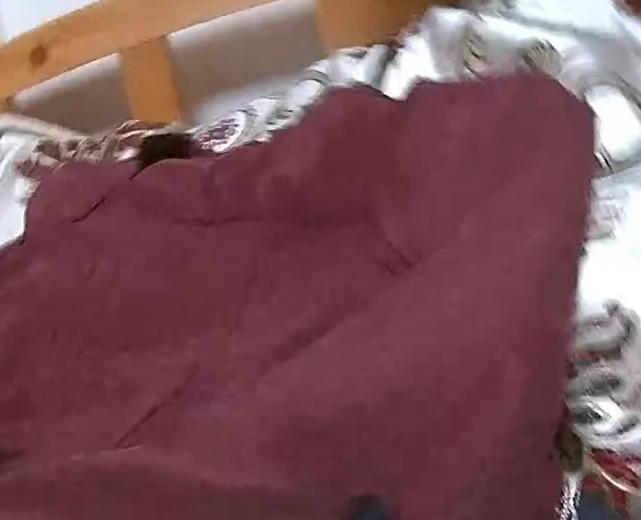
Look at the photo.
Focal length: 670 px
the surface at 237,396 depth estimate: 0.228 m
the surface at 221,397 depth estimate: 0.235 m
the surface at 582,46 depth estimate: 0.300 m
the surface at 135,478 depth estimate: 0.191 m
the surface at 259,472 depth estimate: 0.188 m
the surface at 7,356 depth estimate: 0.329 m
